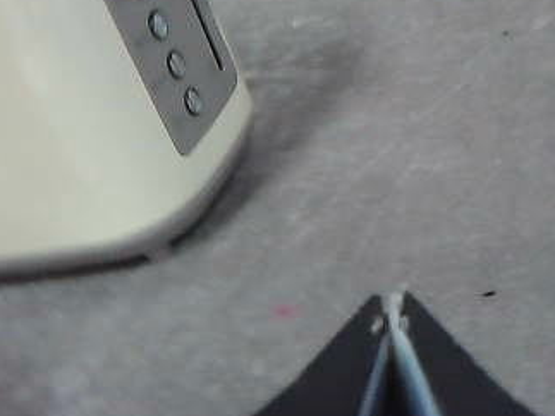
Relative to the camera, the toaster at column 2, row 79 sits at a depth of 34.5 cm.
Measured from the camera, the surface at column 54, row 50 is 33.9 cm away.
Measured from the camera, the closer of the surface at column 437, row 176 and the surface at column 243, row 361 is the surface at column 243, row 361.
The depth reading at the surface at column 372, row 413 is 10.0 cm.
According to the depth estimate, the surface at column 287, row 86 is 52.8 cm from the camera.
